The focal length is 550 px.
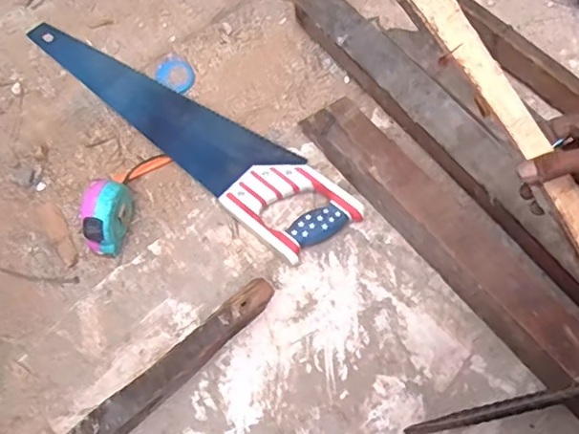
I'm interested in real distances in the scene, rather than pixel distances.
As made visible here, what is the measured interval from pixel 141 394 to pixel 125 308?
0.410 ft

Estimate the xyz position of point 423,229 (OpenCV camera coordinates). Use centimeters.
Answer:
(15.2, 1.5, 62.5)

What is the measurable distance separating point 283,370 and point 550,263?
34.2cm

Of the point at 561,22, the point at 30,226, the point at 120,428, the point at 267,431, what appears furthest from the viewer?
the point at 561,22

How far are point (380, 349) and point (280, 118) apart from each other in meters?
0.337

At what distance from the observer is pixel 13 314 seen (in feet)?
2.142

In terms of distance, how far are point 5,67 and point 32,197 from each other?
0.206m

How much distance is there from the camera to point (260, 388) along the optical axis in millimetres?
620

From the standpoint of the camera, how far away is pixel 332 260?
68.3cm

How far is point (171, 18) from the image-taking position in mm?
818

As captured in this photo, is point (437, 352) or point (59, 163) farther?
point (59, 163)

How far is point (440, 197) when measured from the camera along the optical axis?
63.8cm

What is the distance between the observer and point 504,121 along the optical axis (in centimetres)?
48.4

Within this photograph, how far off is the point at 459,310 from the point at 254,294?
0.246 metres

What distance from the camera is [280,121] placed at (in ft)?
2.506

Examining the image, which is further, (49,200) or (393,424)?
(49,200)

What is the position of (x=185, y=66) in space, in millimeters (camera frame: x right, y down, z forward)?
(-149, -217, 797)

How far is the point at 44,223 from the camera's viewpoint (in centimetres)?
69.5

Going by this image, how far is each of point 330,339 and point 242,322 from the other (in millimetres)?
113

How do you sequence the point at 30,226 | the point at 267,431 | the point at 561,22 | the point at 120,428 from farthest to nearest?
the point at 561,22
the point at 30,226
the point at 267,431
the point at 120,428

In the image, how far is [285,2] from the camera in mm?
840

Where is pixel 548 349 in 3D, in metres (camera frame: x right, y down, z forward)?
(0.268, 0.137, 0.572)

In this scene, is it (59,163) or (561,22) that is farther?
(561,22)
